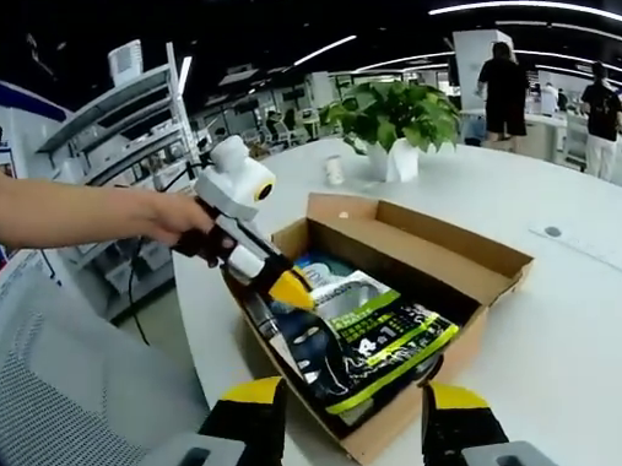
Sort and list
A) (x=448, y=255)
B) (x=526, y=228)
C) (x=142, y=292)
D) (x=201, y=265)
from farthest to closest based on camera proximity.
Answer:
(x=142, y=292) → (x=201, y=265) → (x=526, y=228) → (x=448, y=255)

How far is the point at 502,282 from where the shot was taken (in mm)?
244

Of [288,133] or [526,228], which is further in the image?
[288,133]

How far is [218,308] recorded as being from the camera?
407 millimetres

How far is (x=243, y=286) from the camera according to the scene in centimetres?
36.1

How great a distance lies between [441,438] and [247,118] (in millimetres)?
6831

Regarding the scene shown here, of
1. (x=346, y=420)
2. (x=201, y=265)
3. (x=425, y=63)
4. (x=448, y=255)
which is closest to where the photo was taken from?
(x=346, y=420)

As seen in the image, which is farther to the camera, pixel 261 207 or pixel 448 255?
pixel 261 207

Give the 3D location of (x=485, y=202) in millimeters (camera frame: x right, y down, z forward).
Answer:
(382, -78, 483)

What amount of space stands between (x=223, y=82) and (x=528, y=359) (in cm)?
666.3

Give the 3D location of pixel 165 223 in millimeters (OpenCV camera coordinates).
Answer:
(-165, -14, 259)

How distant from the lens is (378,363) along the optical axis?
0.168 m

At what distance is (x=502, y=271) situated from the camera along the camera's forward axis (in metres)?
0.272

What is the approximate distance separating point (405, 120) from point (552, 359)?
59.1cm

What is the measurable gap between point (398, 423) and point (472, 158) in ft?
3.021

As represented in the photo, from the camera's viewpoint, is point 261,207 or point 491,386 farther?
point 261,207

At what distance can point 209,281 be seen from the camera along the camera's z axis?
49.3cm

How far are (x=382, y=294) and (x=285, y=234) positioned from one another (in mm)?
189

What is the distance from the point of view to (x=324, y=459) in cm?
16.5

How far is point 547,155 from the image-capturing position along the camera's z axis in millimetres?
1928

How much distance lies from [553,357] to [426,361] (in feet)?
0.580

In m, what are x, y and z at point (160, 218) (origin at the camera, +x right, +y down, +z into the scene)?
(-0.169, -0.020, 0.254)

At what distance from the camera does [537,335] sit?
0.191 metres
